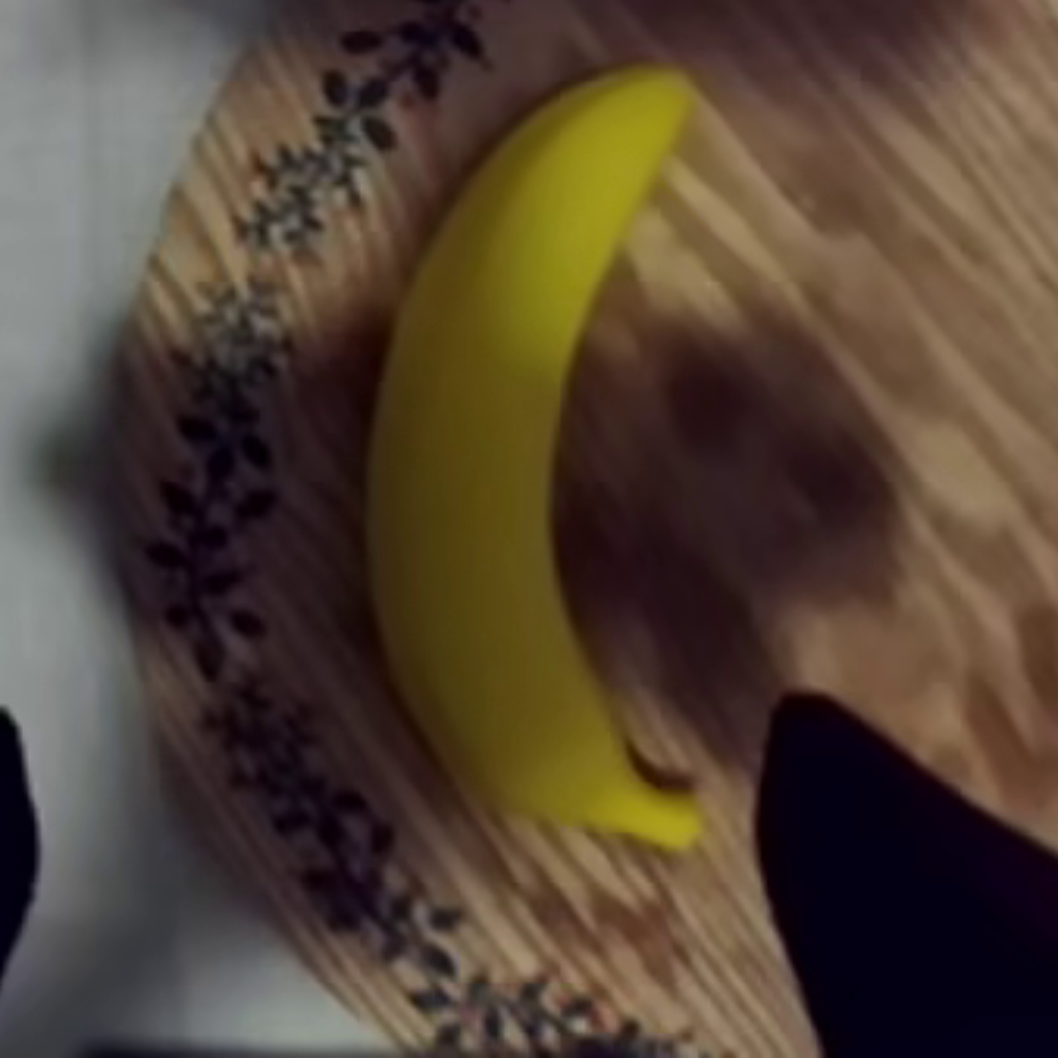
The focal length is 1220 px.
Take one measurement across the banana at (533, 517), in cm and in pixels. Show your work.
Actual size ~ 12.9 cm
Endpoints: (530, 115), (536, 822)
Size in pixels = sqrt((536 - 530)**2 + (822 - 115)**2) = 707 px
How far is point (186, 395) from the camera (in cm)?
21.9
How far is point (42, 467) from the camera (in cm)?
22.9
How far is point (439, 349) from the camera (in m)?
0.198
